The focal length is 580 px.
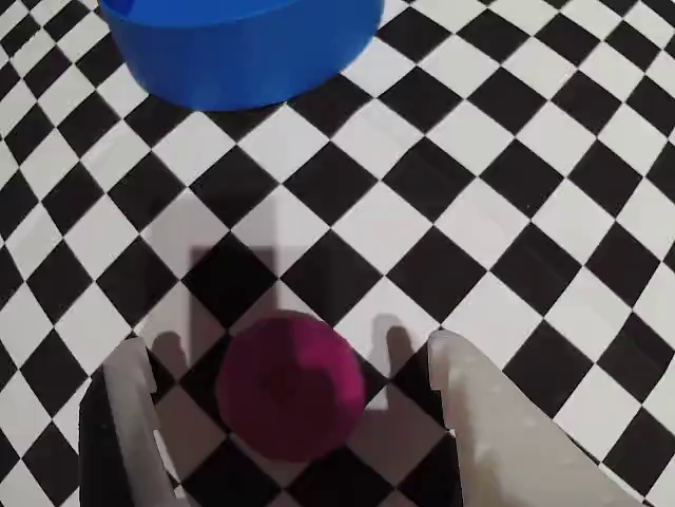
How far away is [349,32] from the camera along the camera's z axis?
0.538 feet

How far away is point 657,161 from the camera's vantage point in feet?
0.553

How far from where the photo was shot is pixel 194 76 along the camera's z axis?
0.153 metres

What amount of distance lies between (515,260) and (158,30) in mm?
117

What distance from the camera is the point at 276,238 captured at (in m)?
0.157

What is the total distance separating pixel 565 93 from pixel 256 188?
10.3 centimetres

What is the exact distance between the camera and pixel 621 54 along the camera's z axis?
0.603ft

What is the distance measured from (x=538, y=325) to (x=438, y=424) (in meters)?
0.038

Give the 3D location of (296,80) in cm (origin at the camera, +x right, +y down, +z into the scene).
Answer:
(-2.5, -5.1, 16.6)

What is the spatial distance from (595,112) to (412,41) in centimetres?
6.5

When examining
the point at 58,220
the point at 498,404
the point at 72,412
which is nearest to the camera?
the point at 498,404

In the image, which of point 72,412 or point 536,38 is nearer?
point 72,412

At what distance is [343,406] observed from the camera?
0.386ft

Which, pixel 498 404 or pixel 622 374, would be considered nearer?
pixel 498 404

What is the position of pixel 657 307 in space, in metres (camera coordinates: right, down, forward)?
(0.082, 0.017, 0.152)

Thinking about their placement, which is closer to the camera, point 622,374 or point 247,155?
point 622,374

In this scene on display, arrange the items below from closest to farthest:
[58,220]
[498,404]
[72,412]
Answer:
1. [498,404]
2. [72,412]
3. [58,220]

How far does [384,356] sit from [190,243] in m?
0.062

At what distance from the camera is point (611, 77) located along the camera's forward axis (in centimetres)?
18.0

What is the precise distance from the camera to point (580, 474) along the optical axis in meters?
0.068

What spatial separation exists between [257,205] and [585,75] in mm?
117

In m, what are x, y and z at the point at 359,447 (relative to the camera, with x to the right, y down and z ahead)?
(-0.005, 0.049, 0.138)

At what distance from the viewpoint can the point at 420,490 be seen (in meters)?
0.134
